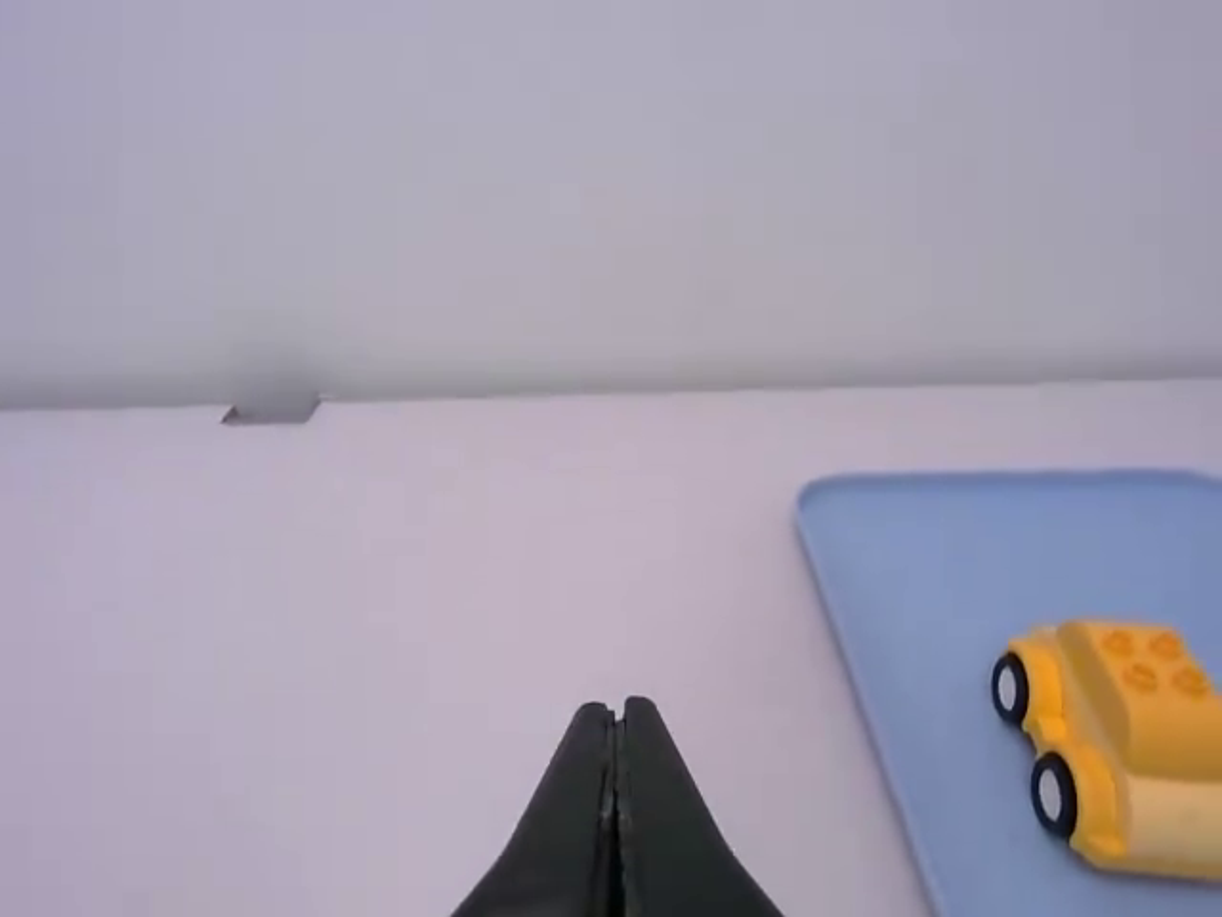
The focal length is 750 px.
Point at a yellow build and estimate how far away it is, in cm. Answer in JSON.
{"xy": [1117, 707], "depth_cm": 25.1}
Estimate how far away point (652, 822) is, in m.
0.063
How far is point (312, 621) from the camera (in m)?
0.371
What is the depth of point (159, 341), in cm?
56.8
